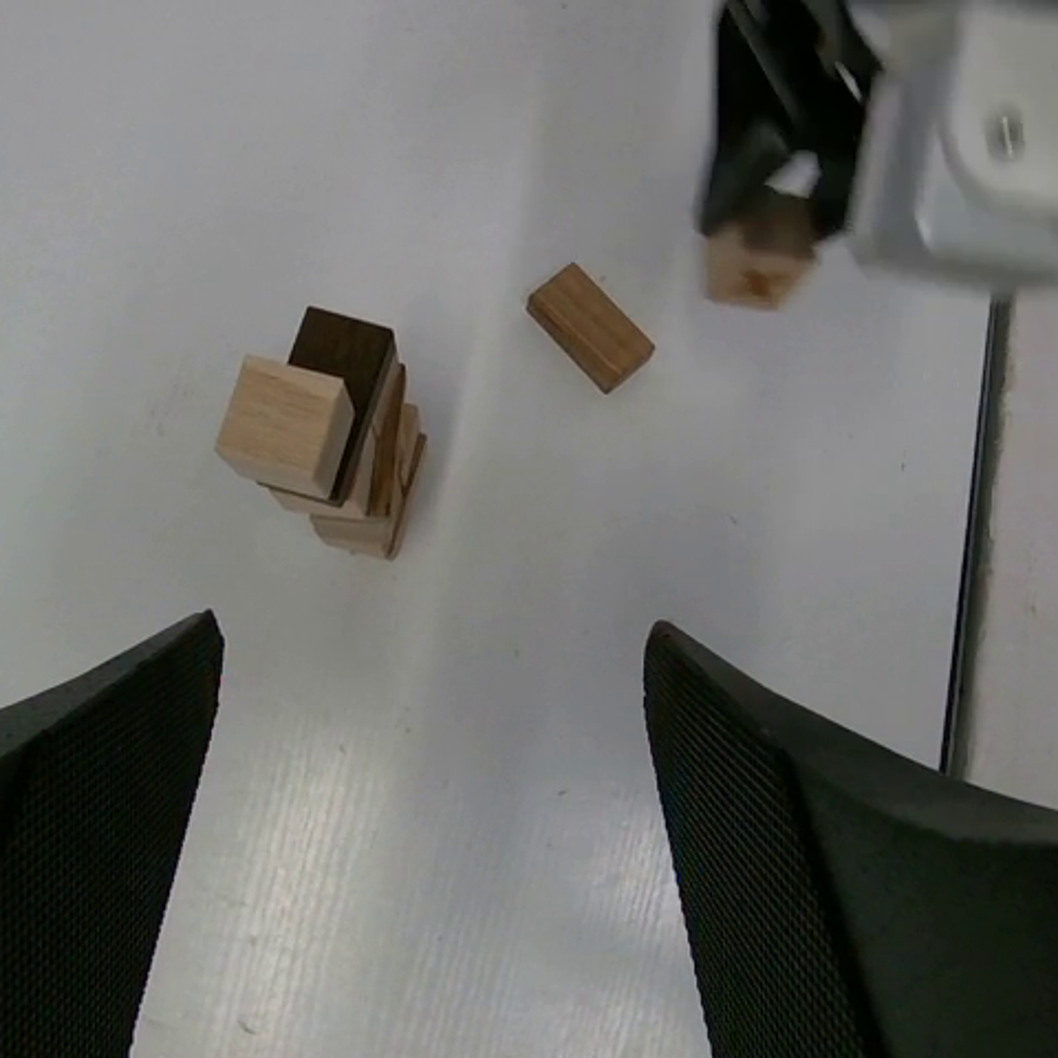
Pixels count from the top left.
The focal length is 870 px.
Q: Let's figure out how wide the loose bar is. Report lengths in mm.
A: 33 millimetres
Q: How long is the loose bar in actual size? Report lengths in mm.
A: 63 millimetres
Q: What's the camera depth reading for the loose bar? Report lengths in mm.
A: 411 millimetres
